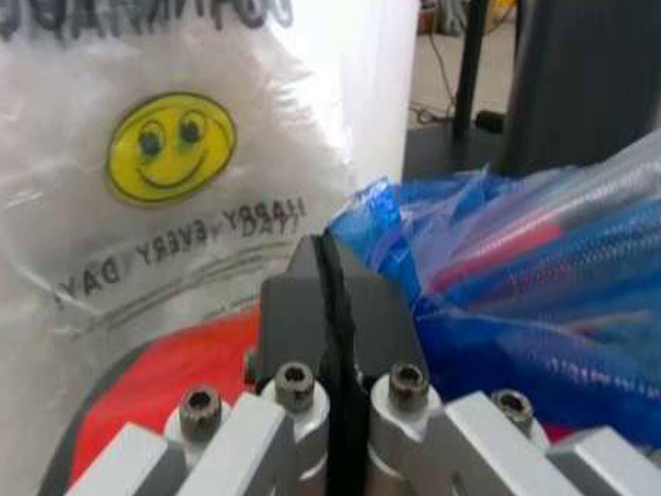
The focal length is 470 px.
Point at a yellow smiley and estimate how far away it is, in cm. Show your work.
Position in the image: (174, 144)
Edges: (109, 148), (233, 148)
Size in pixels = 233 − 109 = 124 px
Real size ≈ 10.0 cm
Distance = focal length × real size ÷ size in pixels = 470 × 10.0 ÷ 124 = 37.9 cm
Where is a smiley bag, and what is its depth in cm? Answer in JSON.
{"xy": [119, 79], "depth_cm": 32.9}
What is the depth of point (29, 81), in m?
0.282
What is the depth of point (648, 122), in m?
0.733
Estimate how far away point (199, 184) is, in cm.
38.7
